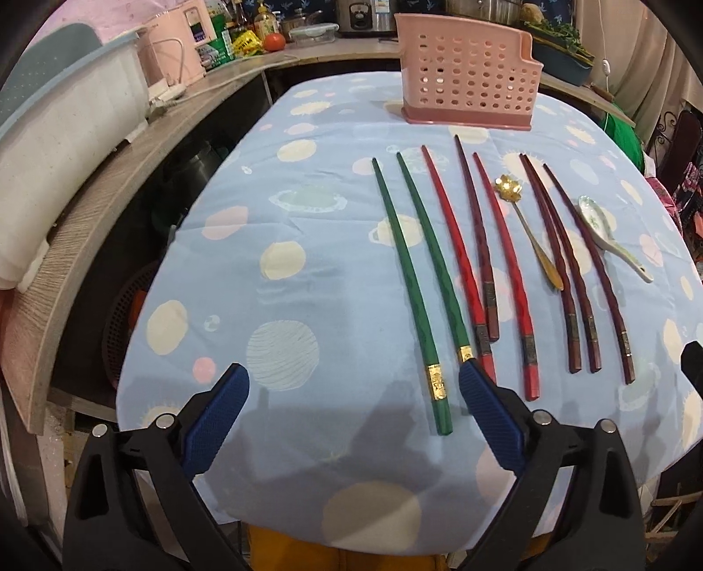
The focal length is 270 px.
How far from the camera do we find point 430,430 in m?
0.126

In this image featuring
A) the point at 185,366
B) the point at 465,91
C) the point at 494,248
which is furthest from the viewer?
the point at 465,91

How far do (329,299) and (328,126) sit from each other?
0.811ft

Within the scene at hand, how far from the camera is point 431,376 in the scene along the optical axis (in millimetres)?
139

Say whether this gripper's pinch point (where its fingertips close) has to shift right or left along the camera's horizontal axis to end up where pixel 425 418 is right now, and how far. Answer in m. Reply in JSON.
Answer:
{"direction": "right", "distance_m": 0.040}

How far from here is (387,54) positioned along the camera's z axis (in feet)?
1.476

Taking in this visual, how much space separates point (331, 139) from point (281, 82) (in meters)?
0.558

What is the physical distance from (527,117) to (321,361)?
1.284 ft

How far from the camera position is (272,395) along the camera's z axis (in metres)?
0.145

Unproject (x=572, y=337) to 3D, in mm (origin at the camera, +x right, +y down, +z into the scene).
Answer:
(146, 35, 133)

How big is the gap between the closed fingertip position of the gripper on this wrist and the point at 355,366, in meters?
0.022

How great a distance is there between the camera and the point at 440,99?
259 mm

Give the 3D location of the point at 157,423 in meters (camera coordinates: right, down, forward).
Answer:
(-0.062, 0.044, 0.061)

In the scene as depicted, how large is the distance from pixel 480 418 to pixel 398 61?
695mm

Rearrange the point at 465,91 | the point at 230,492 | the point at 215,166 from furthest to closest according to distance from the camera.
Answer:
the point at 215,166 > the point at 465,91 > the point at 230,492

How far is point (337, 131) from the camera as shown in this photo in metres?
0.291

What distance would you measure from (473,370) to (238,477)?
0.141 m

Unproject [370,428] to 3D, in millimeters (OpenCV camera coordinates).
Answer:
(10, 77, 130)

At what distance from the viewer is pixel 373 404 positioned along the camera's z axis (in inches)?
5.40

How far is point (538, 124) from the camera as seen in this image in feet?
0.932

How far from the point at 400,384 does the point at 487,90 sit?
33.3cm

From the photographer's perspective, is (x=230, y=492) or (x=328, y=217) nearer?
(x=230, y=492)

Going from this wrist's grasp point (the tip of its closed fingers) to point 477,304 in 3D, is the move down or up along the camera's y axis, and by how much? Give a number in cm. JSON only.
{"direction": "up", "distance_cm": 2.2}

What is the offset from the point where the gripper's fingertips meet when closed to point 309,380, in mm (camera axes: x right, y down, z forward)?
(-24, 20, 17)

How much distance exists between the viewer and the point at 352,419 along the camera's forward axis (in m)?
0.134

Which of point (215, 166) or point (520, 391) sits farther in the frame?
point (215, 166)

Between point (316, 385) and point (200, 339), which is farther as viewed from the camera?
point (200, 339)
